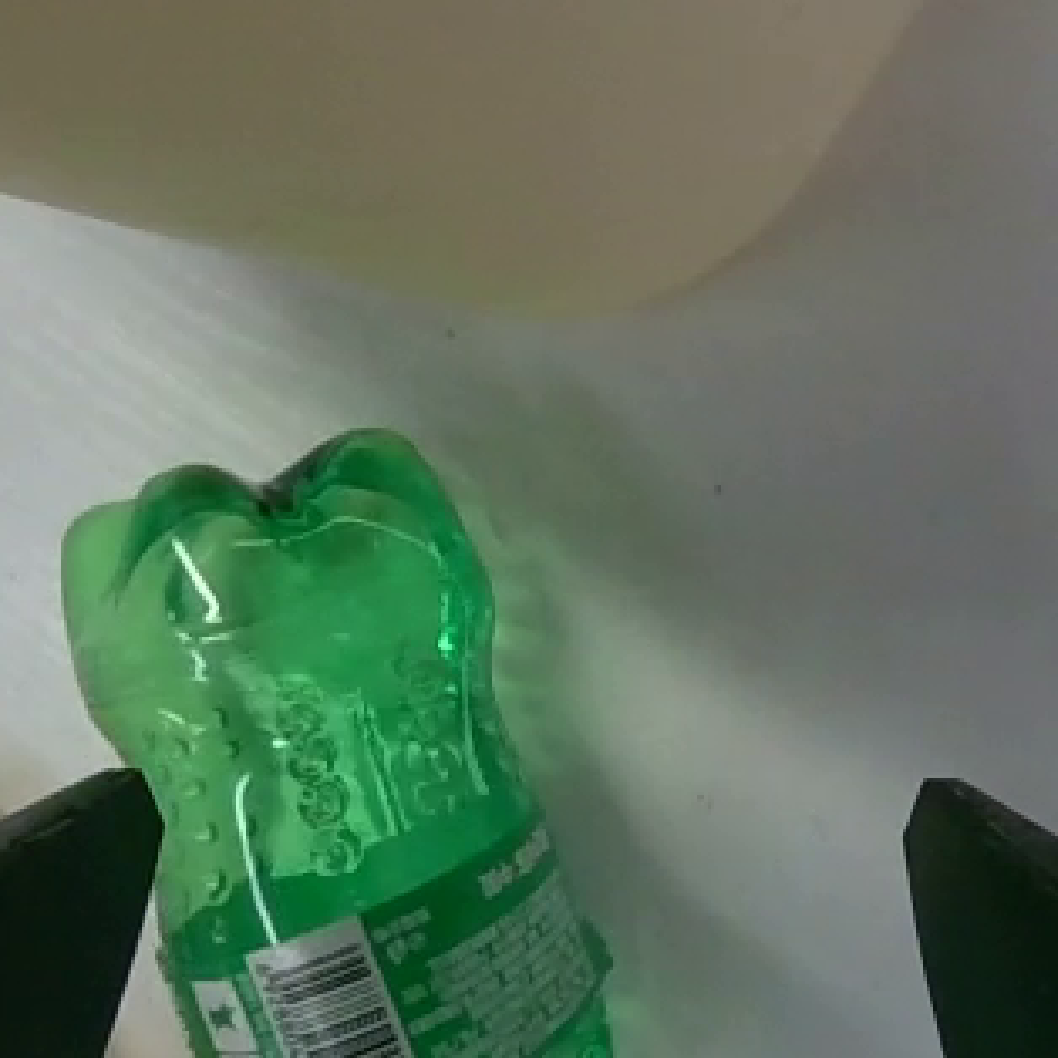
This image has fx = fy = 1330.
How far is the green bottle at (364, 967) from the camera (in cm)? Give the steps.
Real size ≈ 5.8 cm
Opposite edges: (182, 1025), (574, 901)
Apparent size = √((574 - 182)² + (1025 - 901)²) = 411 px
Depth = focal length × real size / apparent size = 1330 × 5.8 / 411 = 18.8 cm
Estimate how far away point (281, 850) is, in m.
0.172
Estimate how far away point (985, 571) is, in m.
0.208
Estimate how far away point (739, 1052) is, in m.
0.224
